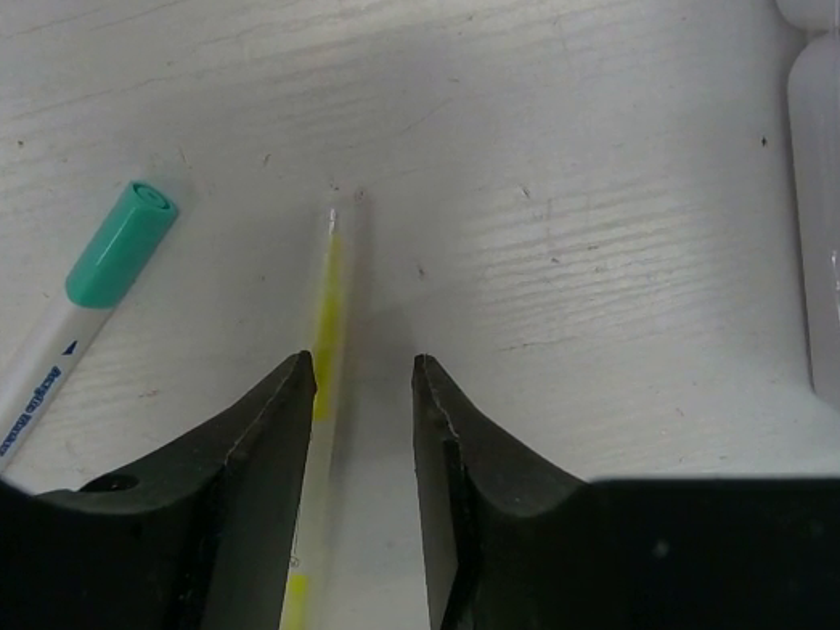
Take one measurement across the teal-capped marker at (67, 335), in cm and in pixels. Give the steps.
Actual size ≈ 1.2 cm
Endpoints: (42, 318), (86, 348)
Size in the image = √((86 - 42)² + (348 - 318)²) = 53 px
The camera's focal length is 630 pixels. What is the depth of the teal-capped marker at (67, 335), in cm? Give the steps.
Distance from the camera = focal length · actual size / size in the image = 630 · 1.2 / 53 = 14.3 cm
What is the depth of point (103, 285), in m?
0.15
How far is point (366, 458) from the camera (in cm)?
16.8
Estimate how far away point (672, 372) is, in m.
0.16
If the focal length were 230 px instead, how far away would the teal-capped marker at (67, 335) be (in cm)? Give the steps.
Distance from the camera = focal length · actual size / size in the image = 230 · 1.2 / 53 = 5.2 cm
